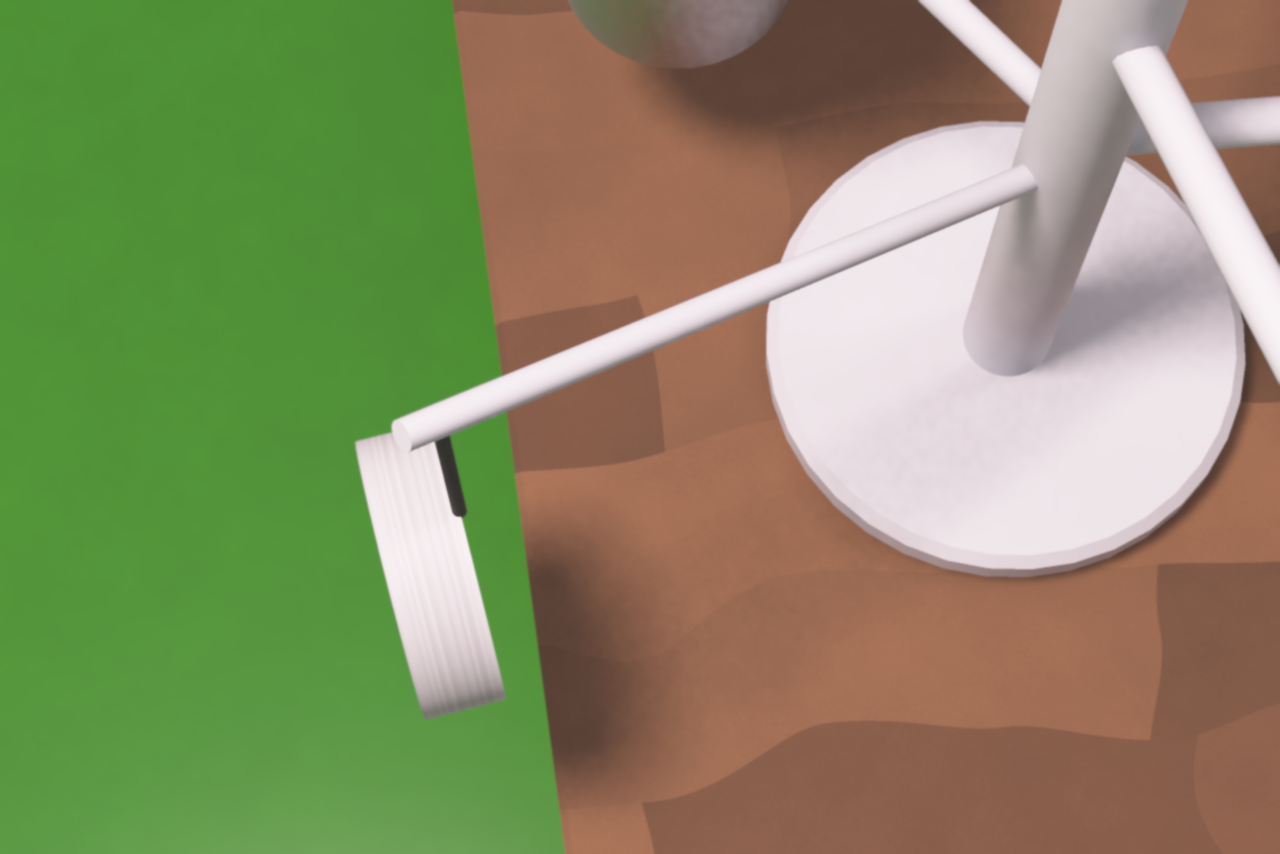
[request] Tell me how far into the scene the spot at pixel (730, 251) sits, measured from the camera. Answer in millimeters.
[reply] Around 757 millimeters.
[request] Find which of the spot at pixel (1100, 347) and the spot at pixel (206, 150) lies farther from the camera.
[reply] My answer is the spot at pixel (206, 150).
[request] At what distance from the camera does the spot at pixel (1177, 393) appear? Answer in millimeters.
[reply] I'd say 728 millimeters.
[request] please estimate depth for the spot at pixel (1023, 523)
Answer in millimeters.
[reply] The camera is 716 millimeters from the spot at pixel (1023, 523).
[request] What's the camera depth reading for the spot at pixel (863, 746)? Answer in millimeters.
[reply] The spot at pixel (863, 746) sits about 712 millimeters away.
[request] Find the depth of the spot at pixel (1147, 263). Answer in millimeters.
[reply] 740 millimeters or so.
